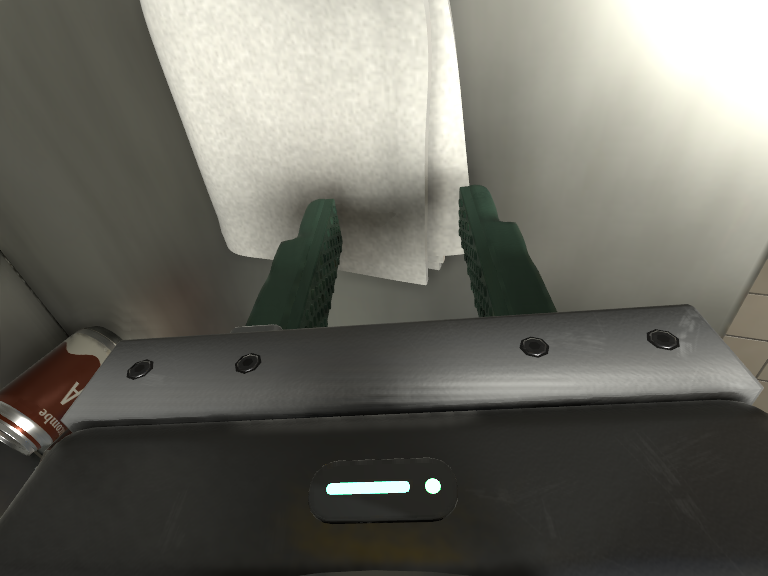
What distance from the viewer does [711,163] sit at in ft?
0.525

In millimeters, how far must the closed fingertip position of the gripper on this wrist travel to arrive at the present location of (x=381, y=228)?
49

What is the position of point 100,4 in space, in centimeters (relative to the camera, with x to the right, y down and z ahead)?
(-14.4, -14.4, 21.2)

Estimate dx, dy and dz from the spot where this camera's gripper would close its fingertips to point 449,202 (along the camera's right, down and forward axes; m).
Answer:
(0.025, -0.012, 0.032)

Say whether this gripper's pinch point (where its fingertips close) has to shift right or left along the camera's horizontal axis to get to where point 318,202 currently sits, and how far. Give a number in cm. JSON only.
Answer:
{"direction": "left", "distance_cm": 3.0}

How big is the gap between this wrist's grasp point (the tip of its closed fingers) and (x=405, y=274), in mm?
64

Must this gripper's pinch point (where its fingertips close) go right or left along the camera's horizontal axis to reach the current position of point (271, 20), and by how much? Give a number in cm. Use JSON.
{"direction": "left", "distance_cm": 5.0}

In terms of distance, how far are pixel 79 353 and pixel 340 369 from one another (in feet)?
1.487

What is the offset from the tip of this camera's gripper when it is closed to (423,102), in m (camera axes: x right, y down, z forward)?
(0.010, -0.044, 0.001)

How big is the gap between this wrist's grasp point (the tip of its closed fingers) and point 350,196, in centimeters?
5.2

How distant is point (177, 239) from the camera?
30.7cm

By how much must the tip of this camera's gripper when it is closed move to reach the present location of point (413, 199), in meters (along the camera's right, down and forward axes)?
(0.008, -0.012, 0.030)

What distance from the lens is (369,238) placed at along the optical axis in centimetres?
21.6

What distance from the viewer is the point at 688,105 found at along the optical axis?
0.498 ft

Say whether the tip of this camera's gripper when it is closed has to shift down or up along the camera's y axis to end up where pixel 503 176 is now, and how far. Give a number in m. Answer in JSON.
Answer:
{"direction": "up", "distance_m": 0.023}

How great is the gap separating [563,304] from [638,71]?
0.372 ft

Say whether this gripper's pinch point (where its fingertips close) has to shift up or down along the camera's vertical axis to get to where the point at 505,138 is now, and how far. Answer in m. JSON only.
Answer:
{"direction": "up", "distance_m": 0.037}

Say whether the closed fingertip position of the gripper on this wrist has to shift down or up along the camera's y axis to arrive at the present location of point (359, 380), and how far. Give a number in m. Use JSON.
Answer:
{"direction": "down", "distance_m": 0.044}

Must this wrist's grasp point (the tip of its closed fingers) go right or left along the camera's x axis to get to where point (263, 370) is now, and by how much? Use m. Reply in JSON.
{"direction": "left", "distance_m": 0.027}

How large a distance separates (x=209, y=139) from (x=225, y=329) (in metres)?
0.192
